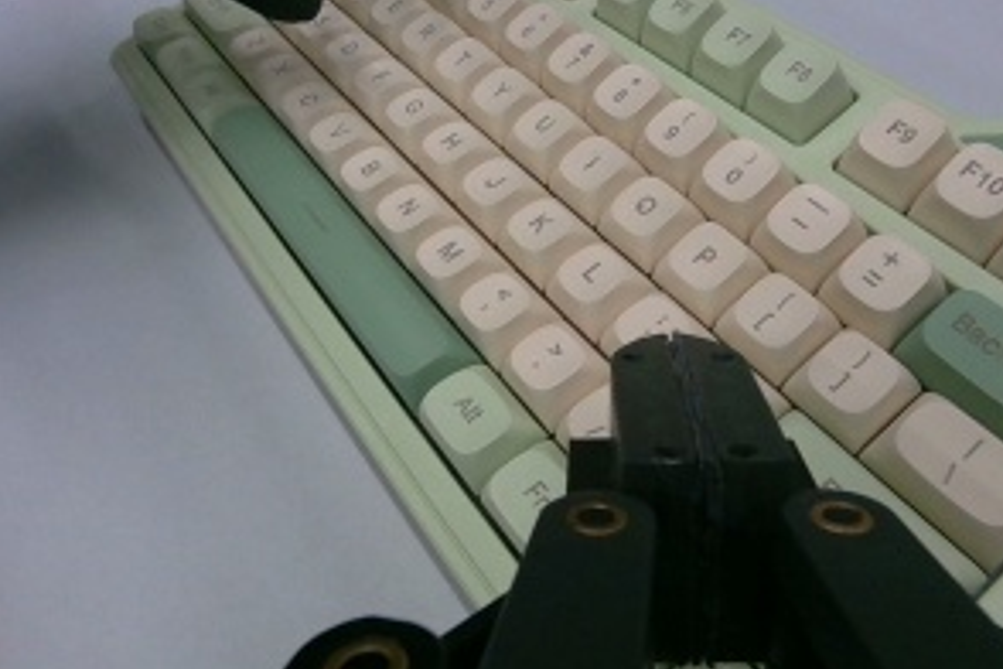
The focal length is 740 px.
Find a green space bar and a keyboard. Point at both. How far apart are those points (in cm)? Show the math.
Green space bar: pixel (407, 339), depth ~ 15.7 cm
Keyboard: pixel (544, 162), depth ~ 17.6 cm
Gap in the image plane ~ 5.0 cm
Depth gap = 17.6 - 15.7 = 1.9 cm
Total distance = sqrt(gap in the image plane**2 + depth gap**2) = sqrt(5.0**2 + 1.9**2) = 5.3 cm
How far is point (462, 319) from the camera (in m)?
0.158
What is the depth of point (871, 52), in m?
0.218
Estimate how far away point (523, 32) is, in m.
0.196
